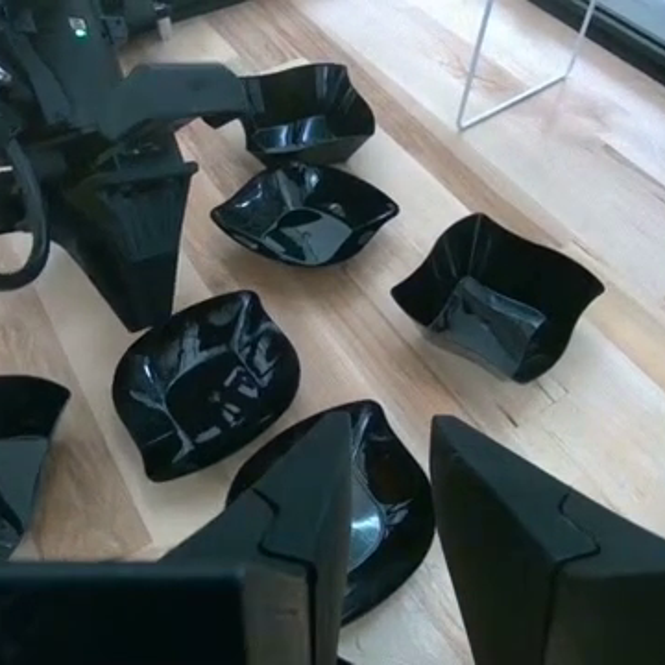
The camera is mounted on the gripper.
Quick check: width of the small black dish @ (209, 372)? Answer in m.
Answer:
0.087 m
